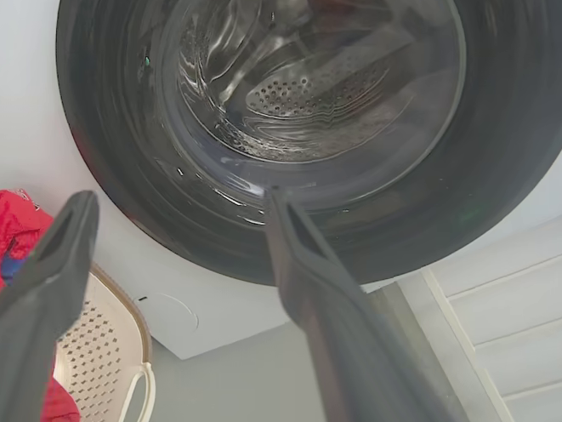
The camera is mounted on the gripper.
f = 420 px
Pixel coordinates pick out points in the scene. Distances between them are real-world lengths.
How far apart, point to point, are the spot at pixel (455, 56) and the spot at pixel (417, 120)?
Somewhere around 7.6 centimeters.
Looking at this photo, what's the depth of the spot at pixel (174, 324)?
Estimated at 68.8 centimeters.
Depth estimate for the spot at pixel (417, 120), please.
Estimated at 46.7 centimeters.
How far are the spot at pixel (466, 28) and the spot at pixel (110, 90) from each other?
~34.2 centimeters
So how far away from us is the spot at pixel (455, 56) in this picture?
Estimated at 41.1 centimeters.
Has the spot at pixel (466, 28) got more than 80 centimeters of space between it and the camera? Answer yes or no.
No
